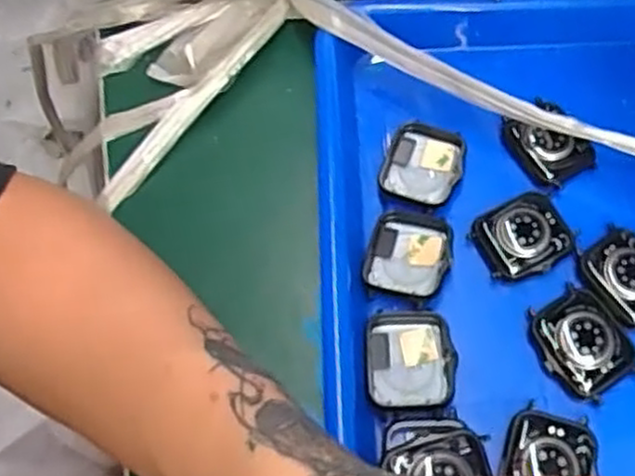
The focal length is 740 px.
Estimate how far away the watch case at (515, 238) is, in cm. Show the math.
Edge pixels: (483, 261), (560, 215)
Physical span ~ 4.3 cm
Span in pixels = sqrt((560 - 483)**2 + (261 - 215)**2) = 90 px
Distance = focal length * physical span / span in pixels = 740 * 4.3 / 90 = 35.4 cm
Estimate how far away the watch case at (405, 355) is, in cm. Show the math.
Edge pixels: (410, 313), (410, 411)
Physical span ~ 4.3 cm
Span in pixels = 411 - 313 = 98 px
Distance = focal length * physical span / span in pixels = 740 * 4.3 / 98 = 32.5 cm
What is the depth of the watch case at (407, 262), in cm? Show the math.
Edge pixels: (364, 258), (452, 258)
Physical span ~ 4.1 cm
Span in pixels = 452 - 364 = 88 px
Distance = focal length * physical span / span in pixels = 740 * 4.1 / 88 = 34.5 cm
